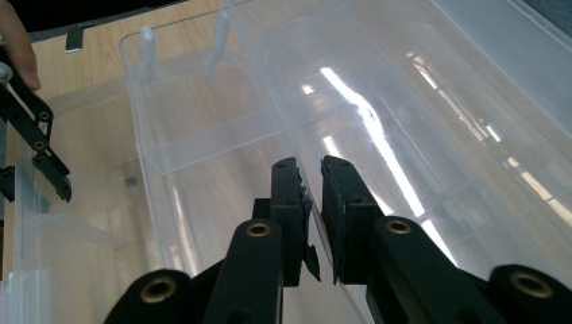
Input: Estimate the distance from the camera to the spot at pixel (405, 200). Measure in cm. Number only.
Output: 30
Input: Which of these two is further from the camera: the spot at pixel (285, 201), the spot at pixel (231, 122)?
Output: spot at pixel (231, 122)
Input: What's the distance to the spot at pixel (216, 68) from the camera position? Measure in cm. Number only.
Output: 39
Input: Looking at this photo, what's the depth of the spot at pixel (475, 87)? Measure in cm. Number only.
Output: 36
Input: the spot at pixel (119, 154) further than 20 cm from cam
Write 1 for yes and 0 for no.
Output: 1
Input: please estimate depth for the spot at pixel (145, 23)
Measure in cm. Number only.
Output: 43
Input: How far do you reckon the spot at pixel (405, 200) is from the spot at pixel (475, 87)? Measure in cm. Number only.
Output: 19
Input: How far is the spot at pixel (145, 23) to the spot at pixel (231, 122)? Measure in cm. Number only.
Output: 23
